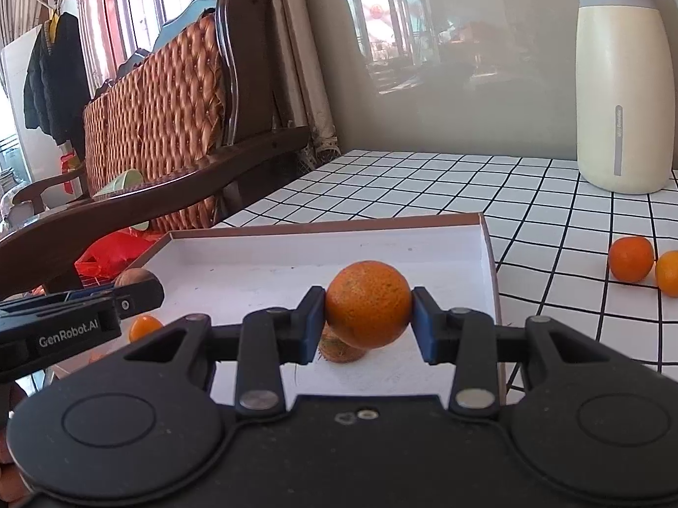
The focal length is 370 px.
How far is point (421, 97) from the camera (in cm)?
63.0
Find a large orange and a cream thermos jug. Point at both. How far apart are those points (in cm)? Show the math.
Large orange: at (367, 299), depth ≈ 12.5 cm
Cream thermos jug: at (624, 63), depth ≈ 30.3 cm
Gap across the image ≈ 33.4 cm
Depth gap = 30.3 − 12.5 = 17.8 cm
Total distance = √(gap across the image² + depth gap²) = √(33.4² + 17.8²) = 37.8 cm
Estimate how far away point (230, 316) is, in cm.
29.8
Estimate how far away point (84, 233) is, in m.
0.38
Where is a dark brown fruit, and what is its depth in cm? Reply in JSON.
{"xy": [334, 350], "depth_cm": 22.5}
